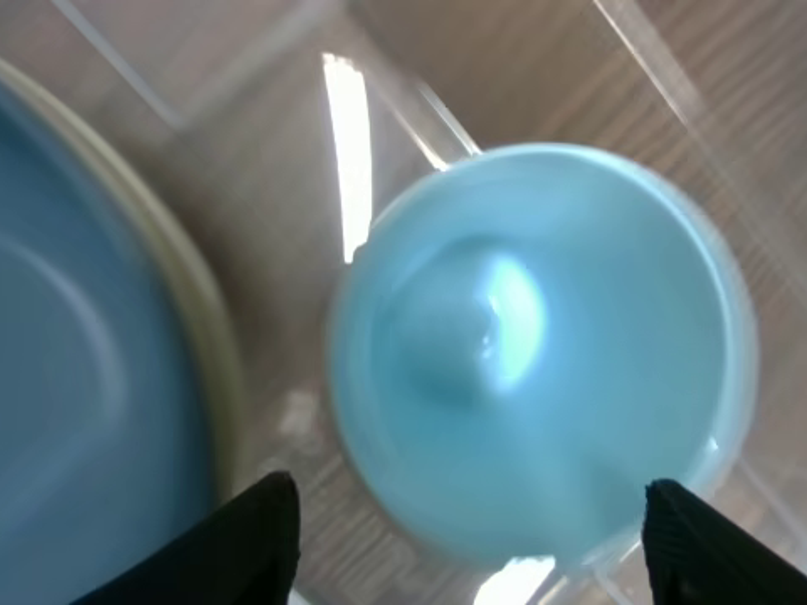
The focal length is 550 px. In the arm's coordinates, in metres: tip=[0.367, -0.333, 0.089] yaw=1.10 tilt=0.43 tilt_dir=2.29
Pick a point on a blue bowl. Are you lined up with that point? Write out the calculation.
Blue bowl: at (545, 326)
Where the gripper would land: (426, 391)
Error right in the picture ≈ 0.040 m
Error up in the picture ≈ 0.021 m
Picture right, in the arm's axes = (cos(yaw), sin(yaw)) = (cos(1.10), sin(1.10)) = (0.454, 0.891)
Picture up, in the arm's axes = (-sin(yaw), cos(yaw)) = (-0.891, 0.454)
Move = error right * picture right + error up * picture up = 0.040 * (0.454, 0.891) + 0.021 * (-0.891, 0.454) = (-0.001, 0.045) m
New position = tip + move = (0.367, -0.333) + (-0.001, 0.045) = (0.366, -0.288) m
Length of the move = sqrt((-0.001)^2 + 0.045^2) = 0.045 m
Lined up (within 0.02 m)? 0.045 >= 0.02, so no
